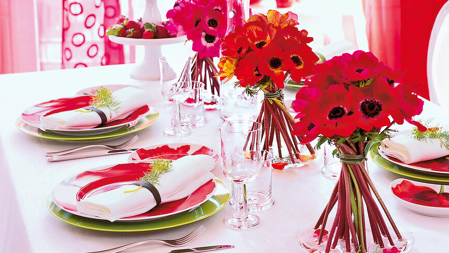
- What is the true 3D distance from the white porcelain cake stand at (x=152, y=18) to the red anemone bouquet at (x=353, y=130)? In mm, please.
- About 1244 mm.
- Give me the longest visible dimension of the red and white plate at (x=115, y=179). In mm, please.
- About 263 mm.
